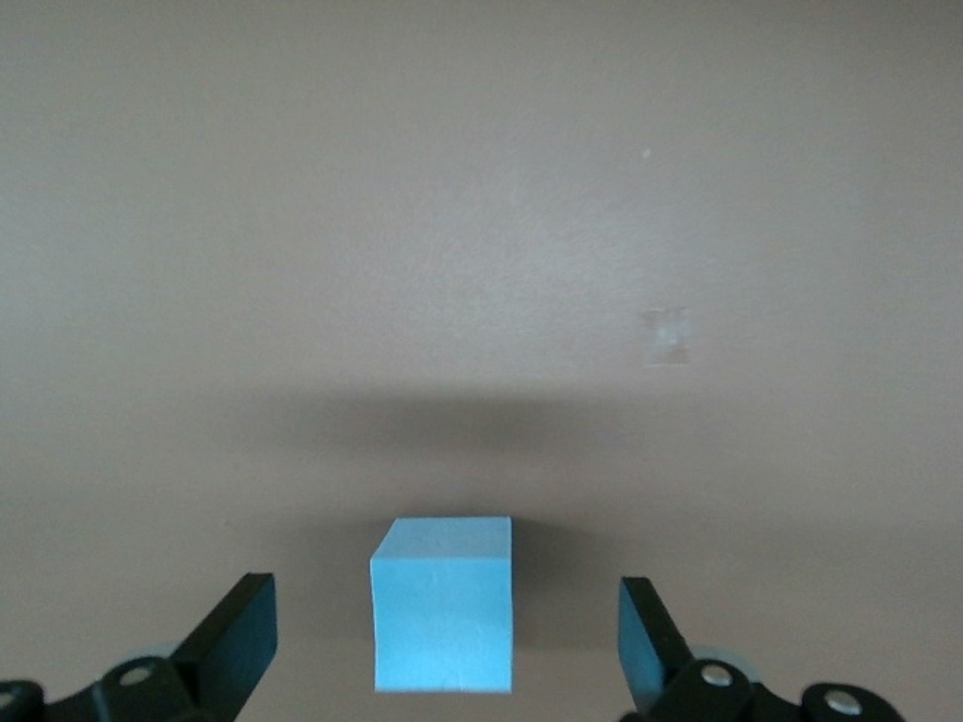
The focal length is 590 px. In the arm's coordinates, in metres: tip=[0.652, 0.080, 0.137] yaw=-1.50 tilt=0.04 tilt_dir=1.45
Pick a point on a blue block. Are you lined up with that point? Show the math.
Blue block: at (440, 570)
Going straight down, the gripper lands at: (477, 462)
Error right in the picture ~ -0.015 m
Error up in the picture ~ -0.037 m
Picture right, in the arm's axes = (cos(yaw), sin(yaw)) = (cos(-1.50), sin(-1.50)) = (0.071, -0.997)
Picture up, in the arm's axes = (-sin(yaw), cos(yaw)) = (0.997, 0.071)
Move = error right * picture right + error up * picture up = -0.015 * (0.071, -0.997) + (-0.037) * (0.997, 0.071) = (-0.038, 0.012) m
Target = tip + move = (0.652, 0.080) + (-0.038, 0.012) = (0.614, 0.092) m
Length of the move = sqrt((-0.038)**2 + 0.012**2) = 0.040 m
Lined up (within 0.02 m)? 0.040 >= 0.02, so no
